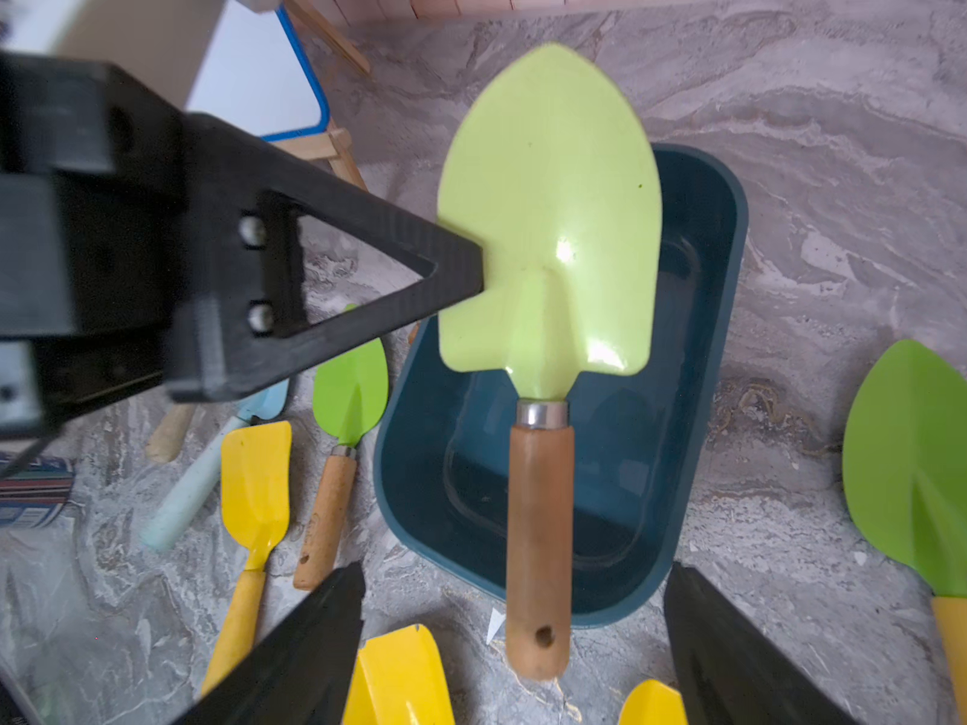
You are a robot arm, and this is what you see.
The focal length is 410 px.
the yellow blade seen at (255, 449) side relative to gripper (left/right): left
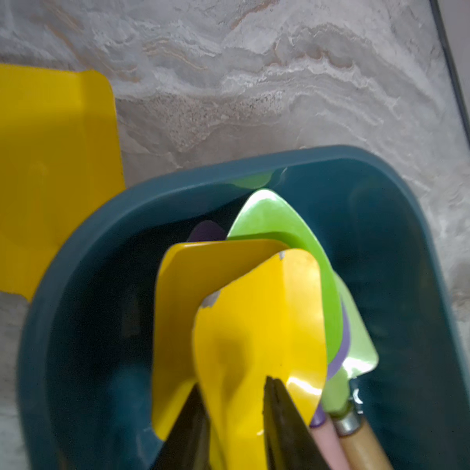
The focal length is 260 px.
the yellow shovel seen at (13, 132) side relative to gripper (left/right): left
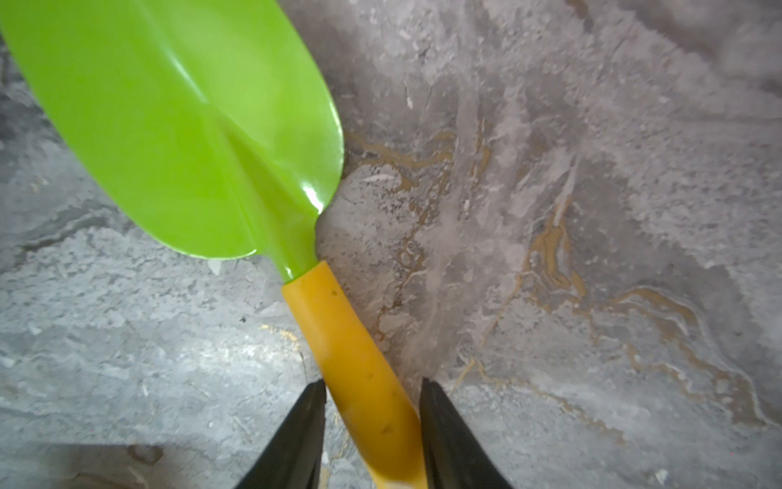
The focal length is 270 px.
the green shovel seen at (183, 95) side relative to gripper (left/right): left
